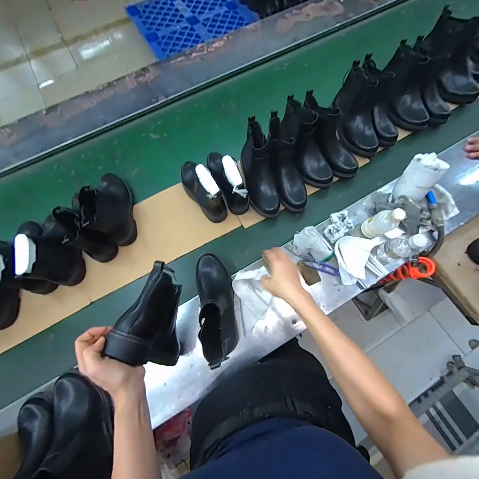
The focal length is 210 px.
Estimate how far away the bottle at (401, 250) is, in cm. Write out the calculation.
Opposite edges: (374, 251), (429, 241)
Real size ~ 15.0 cm
Size in pixels = sqrt((429 - 374)**2 + (251 - 241)**2) = 56 px
Depth = focal length * real size / size in pixels = 210 * 15.0 / 56 = 56.2 cm
